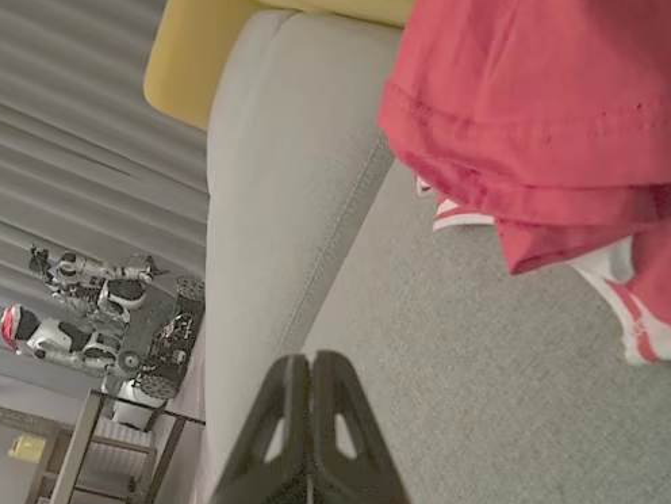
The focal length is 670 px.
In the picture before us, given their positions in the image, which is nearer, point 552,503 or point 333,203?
point 552,503

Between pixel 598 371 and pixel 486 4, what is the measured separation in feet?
0.383

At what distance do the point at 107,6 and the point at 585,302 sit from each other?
3.836m

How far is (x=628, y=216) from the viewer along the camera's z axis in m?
0.158

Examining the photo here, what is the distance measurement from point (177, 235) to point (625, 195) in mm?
4005

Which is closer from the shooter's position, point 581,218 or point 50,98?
point 581,218

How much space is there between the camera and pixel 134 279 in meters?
3.627

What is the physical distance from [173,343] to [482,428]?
3.434 m

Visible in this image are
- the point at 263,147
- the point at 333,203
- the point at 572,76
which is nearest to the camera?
the point at 572,76

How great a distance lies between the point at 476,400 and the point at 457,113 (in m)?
0.103

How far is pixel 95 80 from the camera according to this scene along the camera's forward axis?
369.0cm

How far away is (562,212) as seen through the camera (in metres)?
0.170

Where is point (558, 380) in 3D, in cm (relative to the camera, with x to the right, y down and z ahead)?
(7.1, 4.1, 21.4)

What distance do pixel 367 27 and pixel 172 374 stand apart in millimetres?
2952

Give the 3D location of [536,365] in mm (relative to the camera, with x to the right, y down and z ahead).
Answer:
(68, 38, 225)

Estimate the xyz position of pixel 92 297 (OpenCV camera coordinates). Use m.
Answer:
(-1.360, 0.253, 3.662)

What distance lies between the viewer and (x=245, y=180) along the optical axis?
114.1cm

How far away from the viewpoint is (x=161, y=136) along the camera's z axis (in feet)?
12.609

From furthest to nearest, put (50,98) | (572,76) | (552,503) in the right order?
1. (50,98)
2. (552,503)
3. (572,76)

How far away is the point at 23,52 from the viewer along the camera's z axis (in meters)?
3.585

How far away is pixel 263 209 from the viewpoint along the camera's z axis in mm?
891

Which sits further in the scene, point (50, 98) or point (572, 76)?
point (50, 98)

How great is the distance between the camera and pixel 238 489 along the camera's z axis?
0.073 metres
